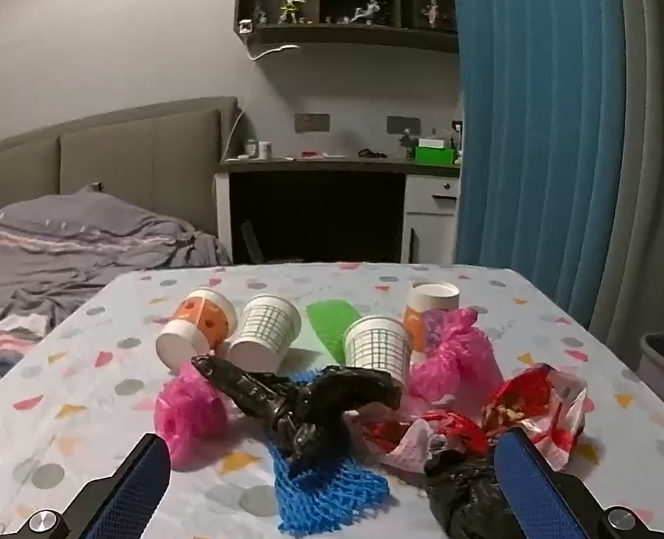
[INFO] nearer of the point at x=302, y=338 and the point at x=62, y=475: the point at x=62, y=475
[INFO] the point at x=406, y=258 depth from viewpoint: 63.3 inches
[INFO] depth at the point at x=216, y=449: 12.1 inches
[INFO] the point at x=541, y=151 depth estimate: 34.9 inches
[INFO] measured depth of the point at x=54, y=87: 69.9 inches
